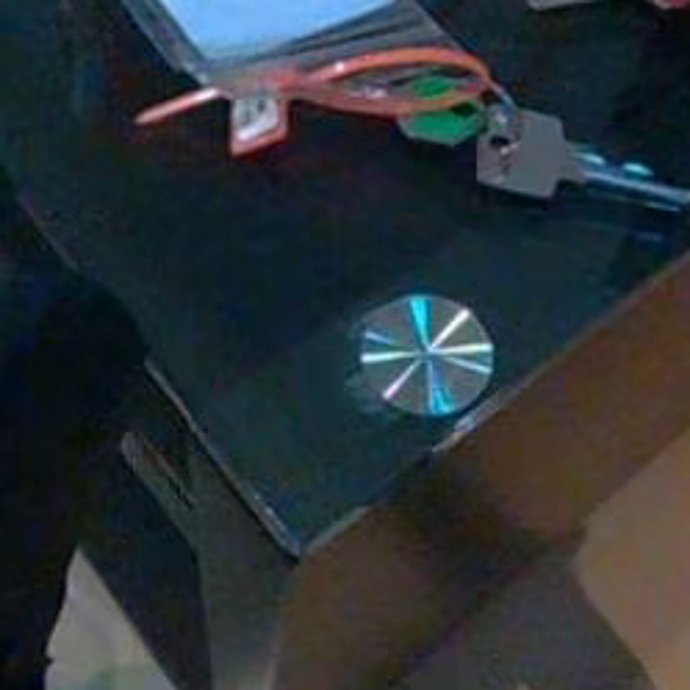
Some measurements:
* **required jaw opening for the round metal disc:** 0.031m
